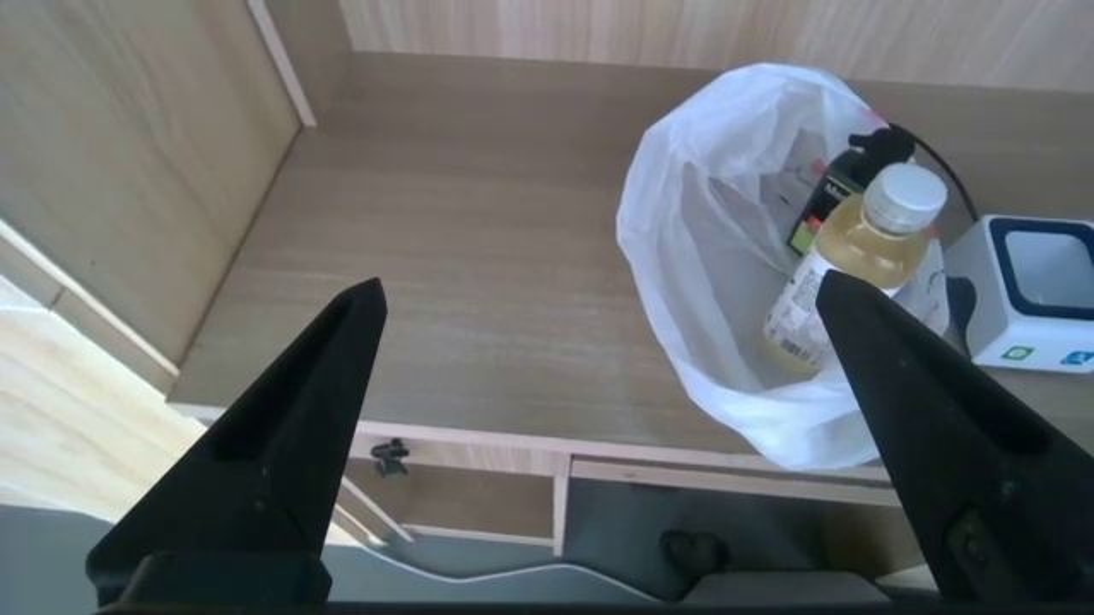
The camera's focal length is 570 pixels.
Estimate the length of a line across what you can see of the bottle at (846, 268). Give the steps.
True span ≈ 17.2 cm
Edges: (768, 349), (937, 177)
Span in the image = √((937 − 768)² + (349 − 177)²) = 241 px
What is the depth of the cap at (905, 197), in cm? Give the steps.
True span ≈ 4.2 cm
Edges: (881, 227), (927, 170)
Span in the image = √((927 − 881)² + (227 − 170)²) = 73 px
Depth = focal length × true span ÷ span in the image = 570 × 4.2 ÷ 73 = 32.8 cm
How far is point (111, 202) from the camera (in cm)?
38.0
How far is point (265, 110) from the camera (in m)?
0.541
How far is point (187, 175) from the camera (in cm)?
44.7
